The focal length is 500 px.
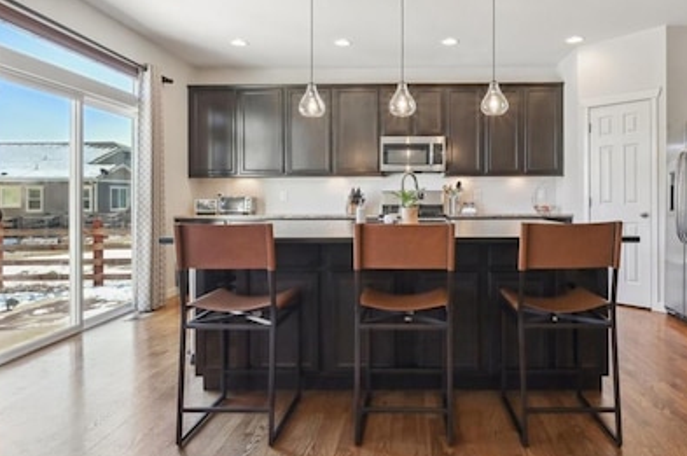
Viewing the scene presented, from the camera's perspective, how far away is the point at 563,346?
8.84ft

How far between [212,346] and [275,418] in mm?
680

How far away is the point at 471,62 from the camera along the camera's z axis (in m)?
5.34

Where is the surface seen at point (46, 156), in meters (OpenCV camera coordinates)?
(-2.17, -0.56, 3.98)

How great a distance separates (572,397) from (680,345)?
4.53ft

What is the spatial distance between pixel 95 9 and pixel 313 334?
3250 millimetres

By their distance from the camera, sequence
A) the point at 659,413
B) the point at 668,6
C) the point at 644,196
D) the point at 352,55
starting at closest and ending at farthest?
1. the point at 659,413
2. the point at 668,6
3. the point at 644,196
4. the point at 352,55

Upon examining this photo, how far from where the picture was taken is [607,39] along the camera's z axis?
4.44m

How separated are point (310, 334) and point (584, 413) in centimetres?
144

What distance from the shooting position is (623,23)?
400 cm

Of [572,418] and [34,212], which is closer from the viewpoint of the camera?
[572,418]

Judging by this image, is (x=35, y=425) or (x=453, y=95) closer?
(x=35, y=425)

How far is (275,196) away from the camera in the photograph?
617cm

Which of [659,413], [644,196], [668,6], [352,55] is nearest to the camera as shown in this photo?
[659,413]

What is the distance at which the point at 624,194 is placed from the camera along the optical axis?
14.7 feet

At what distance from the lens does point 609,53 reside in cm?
449

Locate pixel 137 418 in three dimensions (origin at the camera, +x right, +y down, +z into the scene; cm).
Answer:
(-98, 91, 267)

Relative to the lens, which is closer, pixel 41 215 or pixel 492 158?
pixel 41 215

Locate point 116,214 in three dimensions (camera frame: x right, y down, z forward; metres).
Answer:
(-2.03, -0.15, 4.84)

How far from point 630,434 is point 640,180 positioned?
2904 mm

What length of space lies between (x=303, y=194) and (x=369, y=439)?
406cm

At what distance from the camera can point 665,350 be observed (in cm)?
328

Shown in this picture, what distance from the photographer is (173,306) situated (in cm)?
515
